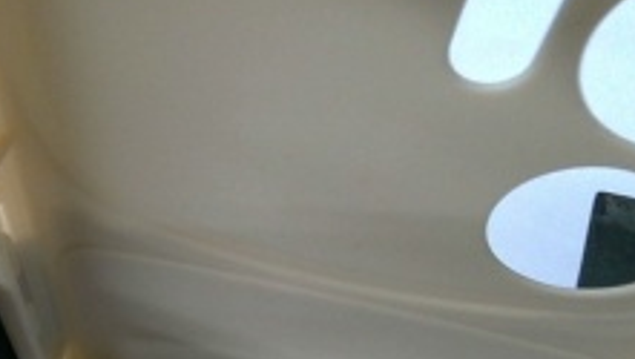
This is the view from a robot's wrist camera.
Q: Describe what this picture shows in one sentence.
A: A blurry close-up shows a smooth beige-grey surface with bright rounded openings on the right, one of them partly filled by something dark.
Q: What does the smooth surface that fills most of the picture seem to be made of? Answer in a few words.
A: Smooth, molded plastic
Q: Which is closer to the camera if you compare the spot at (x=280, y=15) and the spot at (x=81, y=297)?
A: the spot at (x=280, y=15)
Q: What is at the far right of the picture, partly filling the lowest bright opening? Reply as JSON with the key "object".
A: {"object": "dark object with a straight edge"}
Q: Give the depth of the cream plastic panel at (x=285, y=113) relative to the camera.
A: ~2.7 in
